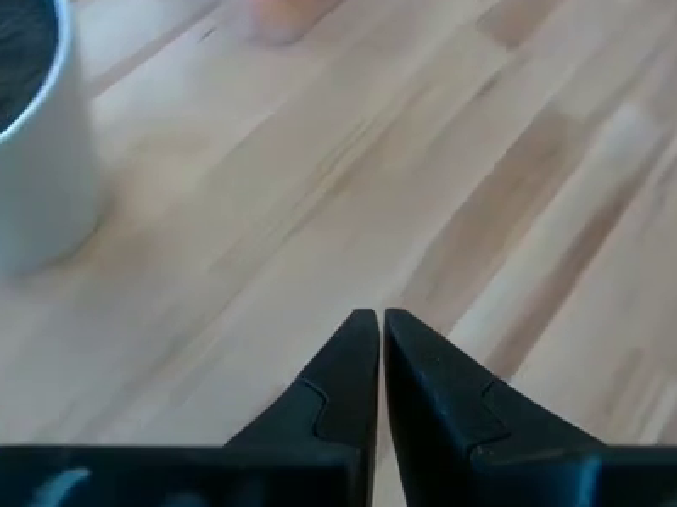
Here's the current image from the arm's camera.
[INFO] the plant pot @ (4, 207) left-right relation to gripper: left
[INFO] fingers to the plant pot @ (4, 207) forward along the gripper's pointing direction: 118 mm
